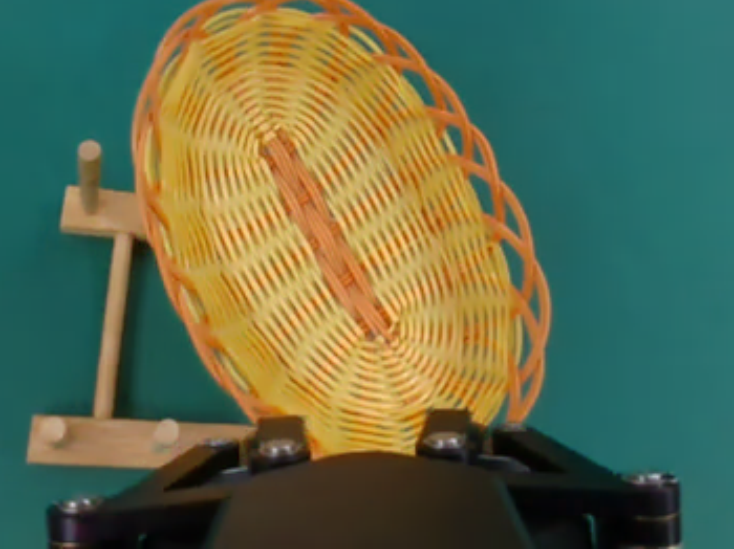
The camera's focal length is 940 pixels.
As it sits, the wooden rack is four centimetres tall.
